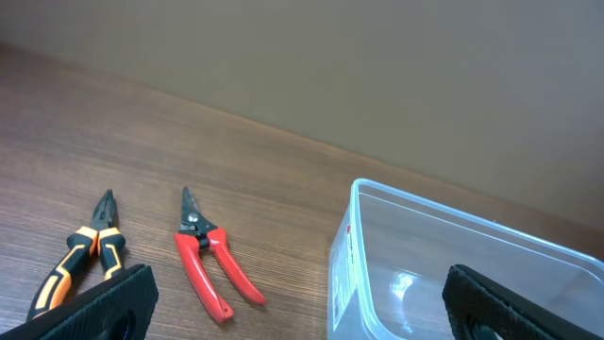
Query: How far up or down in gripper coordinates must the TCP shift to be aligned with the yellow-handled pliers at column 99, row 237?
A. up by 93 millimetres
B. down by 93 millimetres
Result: B
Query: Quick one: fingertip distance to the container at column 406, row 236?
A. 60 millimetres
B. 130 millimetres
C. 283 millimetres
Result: C
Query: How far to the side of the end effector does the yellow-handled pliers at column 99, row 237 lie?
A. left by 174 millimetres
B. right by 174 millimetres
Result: A
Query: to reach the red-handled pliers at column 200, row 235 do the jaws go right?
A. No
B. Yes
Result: A
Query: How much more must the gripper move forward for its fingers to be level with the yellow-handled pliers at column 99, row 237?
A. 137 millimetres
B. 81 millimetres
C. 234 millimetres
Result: A
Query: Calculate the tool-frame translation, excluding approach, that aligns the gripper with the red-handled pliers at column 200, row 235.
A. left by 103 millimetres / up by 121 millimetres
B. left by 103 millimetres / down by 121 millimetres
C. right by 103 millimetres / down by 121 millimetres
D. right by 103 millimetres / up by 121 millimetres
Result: B
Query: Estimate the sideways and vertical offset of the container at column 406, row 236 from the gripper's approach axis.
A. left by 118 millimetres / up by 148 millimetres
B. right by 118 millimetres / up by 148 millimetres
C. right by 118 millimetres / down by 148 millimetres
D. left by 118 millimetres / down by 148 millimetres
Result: C
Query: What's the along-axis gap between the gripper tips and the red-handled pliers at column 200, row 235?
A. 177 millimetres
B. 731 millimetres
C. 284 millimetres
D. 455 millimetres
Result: A
